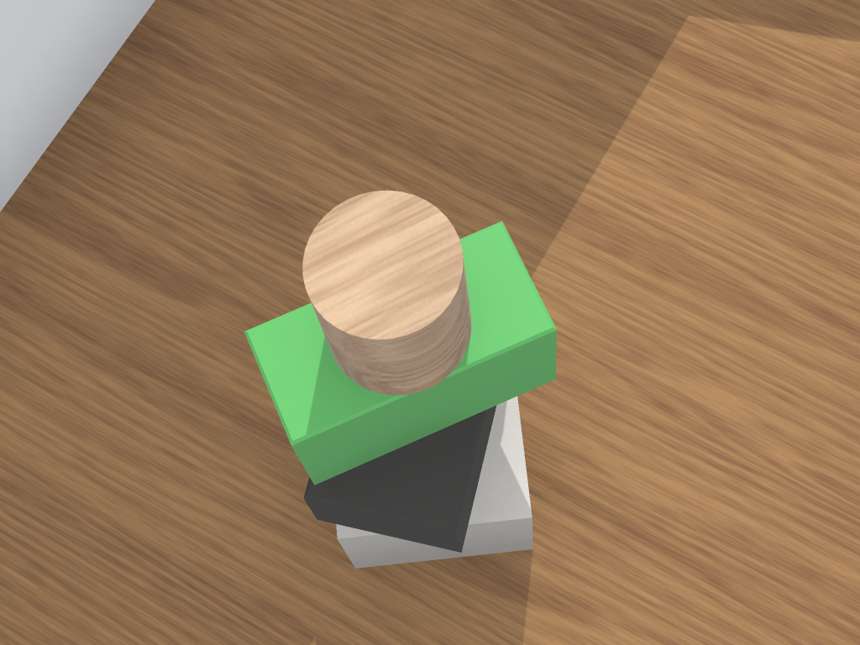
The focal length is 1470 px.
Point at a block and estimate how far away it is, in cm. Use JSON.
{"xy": [383, 423], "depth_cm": 32.1}
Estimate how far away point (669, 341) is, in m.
0.412
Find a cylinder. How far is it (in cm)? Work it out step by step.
Location: (390, 291)
Opposite edges: (319, 321), (463, 263)
Size in pixels = sqrt((463 - 319)**2 + (321 - 263)**2) = 155 px
Physical size ~ 3.0 cm
Depth = focal length * physical size / size in pixels = 1470 * 3.0 / 155 = 28.5 cm
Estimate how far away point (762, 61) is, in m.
0.440
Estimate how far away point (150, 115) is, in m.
0.449
